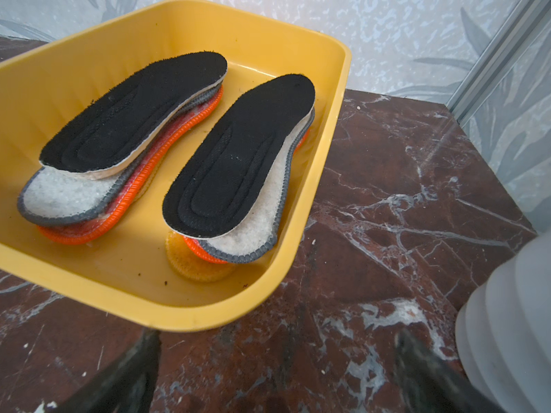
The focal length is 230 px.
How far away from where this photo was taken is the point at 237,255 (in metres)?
0.16

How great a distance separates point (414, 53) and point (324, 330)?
1.396 feet

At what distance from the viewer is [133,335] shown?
147 millimetres

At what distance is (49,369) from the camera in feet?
0.43

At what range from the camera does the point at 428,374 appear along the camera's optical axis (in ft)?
0.24

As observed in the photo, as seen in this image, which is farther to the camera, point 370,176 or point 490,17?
point 490,17

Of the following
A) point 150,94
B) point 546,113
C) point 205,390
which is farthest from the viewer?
point 546,113

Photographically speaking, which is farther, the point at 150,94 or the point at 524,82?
the point at 524,82

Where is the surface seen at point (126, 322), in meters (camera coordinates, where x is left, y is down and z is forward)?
(0.097, 0.071, 0.151)

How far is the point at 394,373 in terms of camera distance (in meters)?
0.15

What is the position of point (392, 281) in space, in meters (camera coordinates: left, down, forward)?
(-0.097, 0.059, 0.194)

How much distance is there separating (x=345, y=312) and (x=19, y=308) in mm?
219

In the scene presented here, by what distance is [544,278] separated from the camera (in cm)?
11.0

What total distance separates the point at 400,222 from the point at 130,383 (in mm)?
237

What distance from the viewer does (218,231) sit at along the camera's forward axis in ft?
0.49

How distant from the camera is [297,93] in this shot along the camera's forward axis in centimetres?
26.3

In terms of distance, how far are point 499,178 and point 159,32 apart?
52.2 cm
